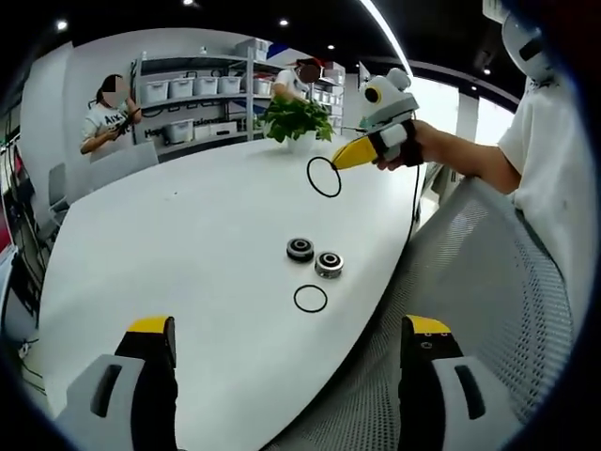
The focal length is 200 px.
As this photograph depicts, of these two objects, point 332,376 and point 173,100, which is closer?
point 332,376

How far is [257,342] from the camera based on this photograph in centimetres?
19.1

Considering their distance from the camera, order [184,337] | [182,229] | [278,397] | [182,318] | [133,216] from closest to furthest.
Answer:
[278,397]
[184,337]
[182,318]
[182,229]
[133,216]

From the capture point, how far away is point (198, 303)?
0.745ft

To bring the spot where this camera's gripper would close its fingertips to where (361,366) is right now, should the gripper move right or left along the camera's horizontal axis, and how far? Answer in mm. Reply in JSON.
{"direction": "right", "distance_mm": 66}

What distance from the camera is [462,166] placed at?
0.234 meters

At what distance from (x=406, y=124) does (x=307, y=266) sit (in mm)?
242

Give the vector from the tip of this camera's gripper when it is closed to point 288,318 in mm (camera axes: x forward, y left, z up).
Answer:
(105, 14, -48)

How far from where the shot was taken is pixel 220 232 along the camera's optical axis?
36.6 centimetres

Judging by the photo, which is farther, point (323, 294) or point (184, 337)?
point (323, 294)

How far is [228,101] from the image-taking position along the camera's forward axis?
2.380m

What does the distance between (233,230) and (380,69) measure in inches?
252.89

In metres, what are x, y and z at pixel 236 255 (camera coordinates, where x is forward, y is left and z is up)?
(0.313, 0.101, -0.042)

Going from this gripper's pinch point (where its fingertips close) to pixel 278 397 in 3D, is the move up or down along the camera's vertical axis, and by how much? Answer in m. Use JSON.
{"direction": "down", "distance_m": 0.102}

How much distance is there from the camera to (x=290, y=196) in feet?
1.658

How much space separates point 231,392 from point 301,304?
138 millimetres

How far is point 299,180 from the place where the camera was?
24.07 inches

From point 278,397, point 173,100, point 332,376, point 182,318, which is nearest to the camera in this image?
point 278,397

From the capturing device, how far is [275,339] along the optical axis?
196 millimetres

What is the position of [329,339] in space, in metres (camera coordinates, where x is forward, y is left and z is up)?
(0.197, -0.035, -0.124)

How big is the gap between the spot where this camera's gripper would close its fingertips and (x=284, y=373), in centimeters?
10.0

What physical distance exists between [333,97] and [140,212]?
4752mm

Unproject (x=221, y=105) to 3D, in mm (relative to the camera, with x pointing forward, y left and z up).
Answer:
(2425, 1158, 1872)

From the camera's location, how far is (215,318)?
0.212 meters

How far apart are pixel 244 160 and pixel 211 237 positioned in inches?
23.46

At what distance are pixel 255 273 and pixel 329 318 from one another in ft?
0.404

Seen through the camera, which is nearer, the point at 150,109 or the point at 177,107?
the point at 150,109
